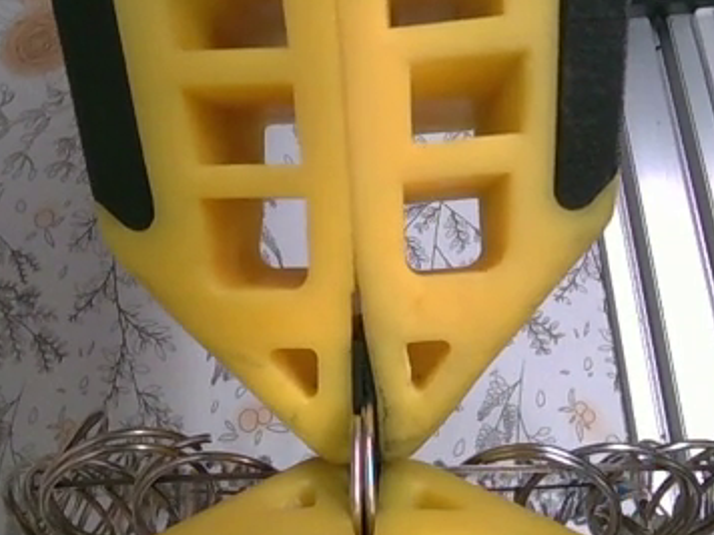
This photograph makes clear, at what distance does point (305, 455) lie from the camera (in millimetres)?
307

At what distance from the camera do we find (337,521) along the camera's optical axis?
76 millimetres

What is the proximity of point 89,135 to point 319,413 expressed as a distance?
0.123 ft

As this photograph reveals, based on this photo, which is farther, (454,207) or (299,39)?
(454,207)

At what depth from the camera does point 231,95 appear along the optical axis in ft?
0.250

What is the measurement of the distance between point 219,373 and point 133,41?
0.257m

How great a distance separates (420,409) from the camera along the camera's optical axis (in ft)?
0.277

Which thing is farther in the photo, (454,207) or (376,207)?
(454,207)

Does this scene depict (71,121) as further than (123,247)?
Yes

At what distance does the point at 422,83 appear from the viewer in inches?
3.01

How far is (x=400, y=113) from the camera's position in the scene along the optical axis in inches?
2.87

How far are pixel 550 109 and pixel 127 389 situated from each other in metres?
0.278

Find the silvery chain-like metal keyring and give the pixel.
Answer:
(133, 483)

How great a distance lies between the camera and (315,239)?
78 mm

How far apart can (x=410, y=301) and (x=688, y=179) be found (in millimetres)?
294

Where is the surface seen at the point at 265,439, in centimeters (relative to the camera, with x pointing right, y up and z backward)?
(-3.6, -6.7, -31.0)

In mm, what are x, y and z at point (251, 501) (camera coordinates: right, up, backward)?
(-11, -24, -81)

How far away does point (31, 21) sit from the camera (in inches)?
15.05
